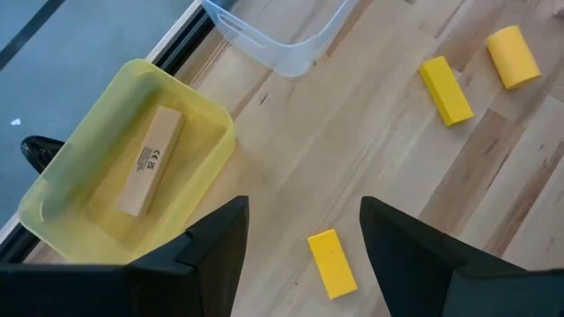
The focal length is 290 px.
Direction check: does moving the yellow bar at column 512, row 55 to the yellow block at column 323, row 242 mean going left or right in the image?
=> left
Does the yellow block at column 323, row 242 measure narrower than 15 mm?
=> no
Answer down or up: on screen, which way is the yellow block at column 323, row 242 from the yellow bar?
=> down
